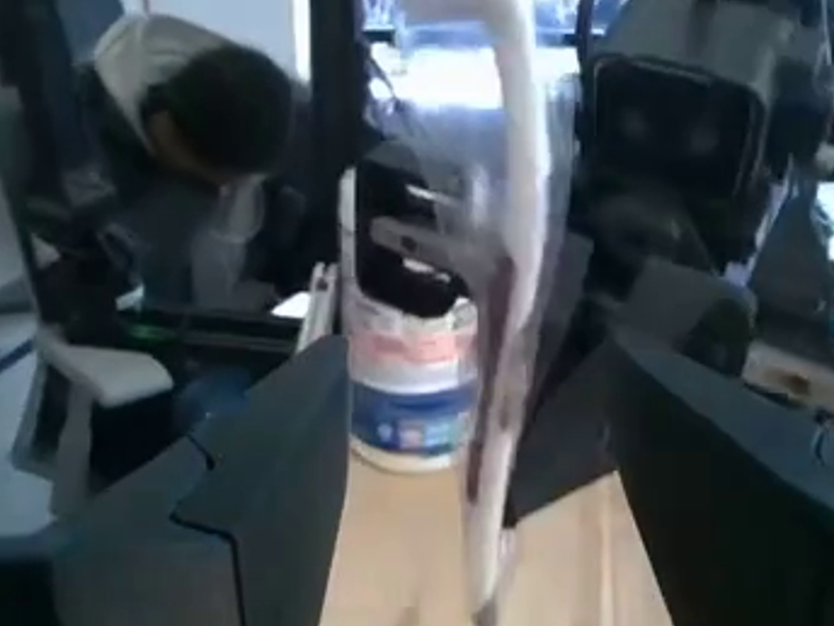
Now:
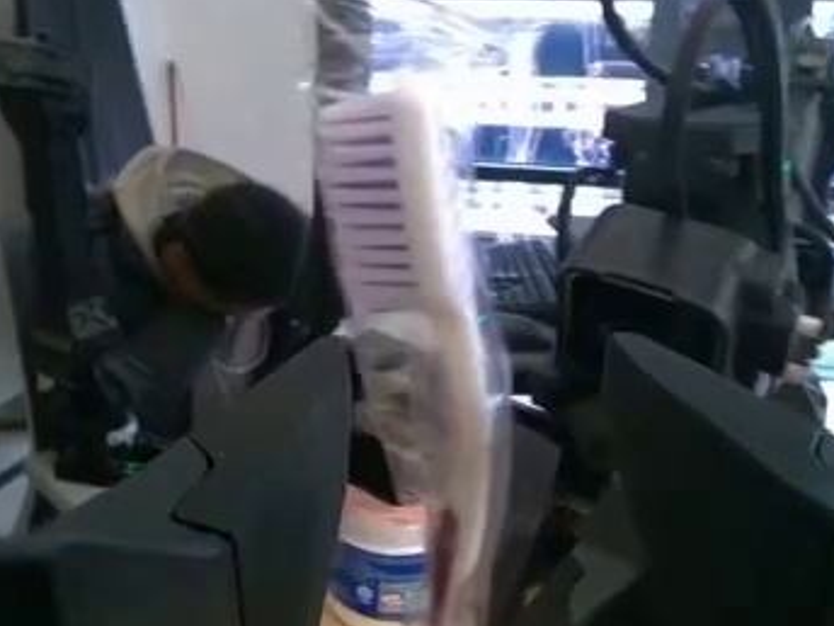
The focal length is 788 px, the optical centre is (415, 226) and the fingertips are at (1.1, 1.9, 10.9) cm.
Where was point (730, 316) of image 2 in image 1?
[768, 91]
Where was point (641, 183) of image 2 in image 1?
out of view
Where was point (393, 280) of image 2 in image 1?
out of view
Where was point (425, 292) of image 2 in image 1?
[489, 2]
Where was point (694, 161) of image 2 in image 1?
out of view
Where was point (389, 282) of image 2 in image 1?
out of view
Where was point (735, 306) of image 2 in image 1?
[773, 82]
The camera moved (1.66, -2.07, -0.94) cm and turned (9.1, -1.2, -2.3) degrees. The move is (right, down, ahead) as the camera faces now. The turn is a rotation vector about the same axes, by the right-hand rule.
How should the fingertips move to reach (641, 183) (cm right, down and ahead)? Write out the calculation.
Same point in image 1: out of view, so can't triangulate
Depth ≈ 25.7 cm
Right of the camera = (x - centre x) × depth / focal length = (641 - 415) × 25.7 / 788 = 7.4 cm
Down from the camera = (y - centre y) × depth / focal length = (183 - 226) × 25.7 / 788 = -1.4 cm
From the fingertips = (right, down, depth) - fingertips = (7.4, -1.4, 25.7) - (1.1, 1.9, 10.9) = (6.3, -3.3, 14.8) cm
Between the fingers? no
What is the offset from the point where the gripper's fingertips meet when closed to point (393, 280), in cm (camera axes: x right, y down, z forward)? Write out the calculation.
Same point in image 1: out of view, so can't triangulate
Depth ≈ 12.1 cm
Right of the camera = (x - centre x) × depth / focal length = (393 - 415) × 12.1 / 788 = -0.3 cm
Down from the camera = (y - centre y) × depth / focal length = (280 - 226) × 12.1 / 788 = 0.8 cm
From the fingertips = (right, down, depth) - fingertips = (-0.3, 0.8, 12.1) - (1.1, 1.9, 10.9) = (-1.4, -1.1, 1.2) cm
Between the fingers? maybe
